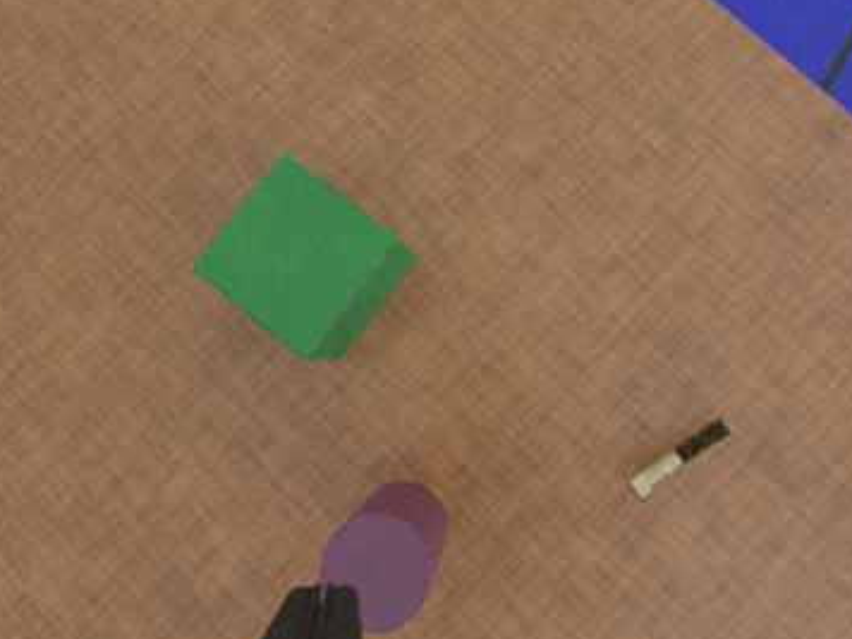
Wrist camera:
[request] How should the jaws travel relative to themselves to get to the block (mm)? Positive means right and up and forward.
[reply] (-11, 44, 55)
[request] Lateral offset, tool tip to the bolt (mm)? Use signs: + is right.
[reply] 75
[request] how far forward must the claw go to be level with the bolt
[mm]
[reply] 60
